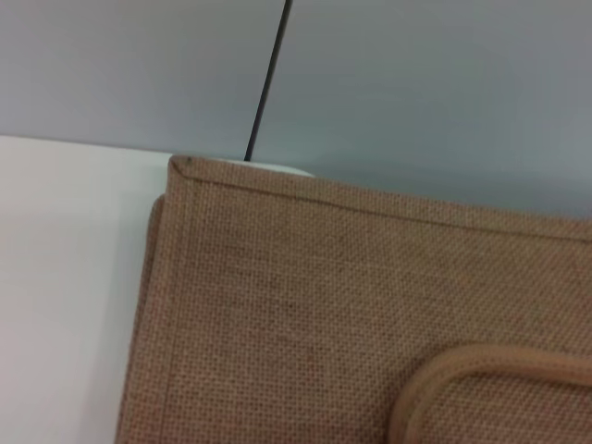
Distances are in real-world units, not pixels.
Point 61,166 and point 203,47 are 11.1 cm apart.
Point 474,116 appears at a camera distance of 31.8 cm.
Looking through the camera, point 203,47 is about 27.7 cm away.
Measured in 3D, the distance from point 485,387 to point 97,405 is 18.8 cm.
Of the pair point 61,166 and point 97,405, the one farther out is point 61,166.
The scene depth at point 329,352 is 28.2 cm.
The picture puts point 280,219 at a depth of 31.6 cm.
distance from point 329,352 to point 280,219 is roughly 7.9 cm
